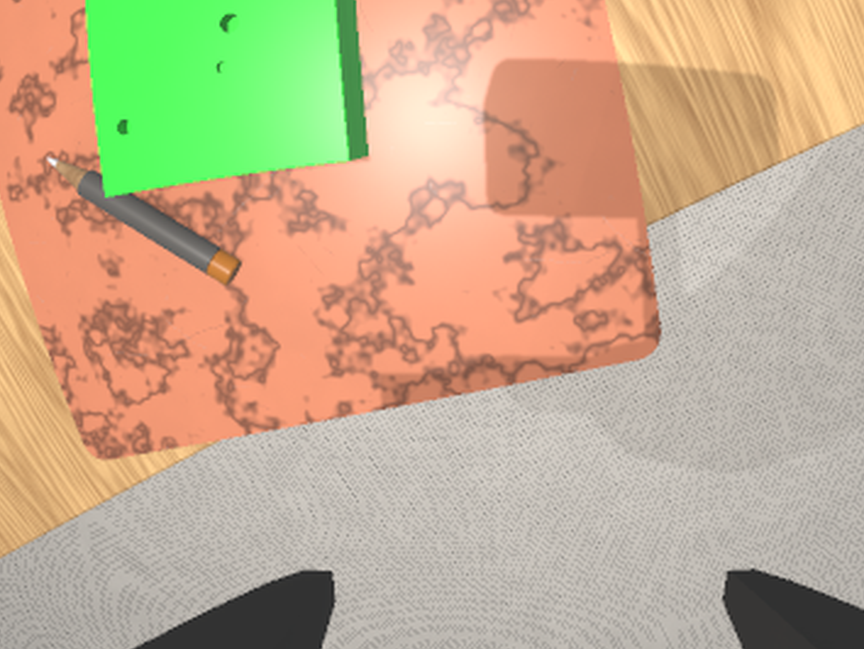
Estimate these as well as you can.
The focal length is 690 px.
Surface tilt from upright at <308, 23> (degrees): 90
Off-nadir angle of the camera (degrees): 17
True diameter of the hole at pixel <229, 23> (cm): 1.0
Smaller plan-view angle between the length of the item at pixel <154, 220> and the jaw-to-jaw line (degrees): 32
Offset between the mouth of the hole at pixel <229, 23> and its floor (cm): 1.1
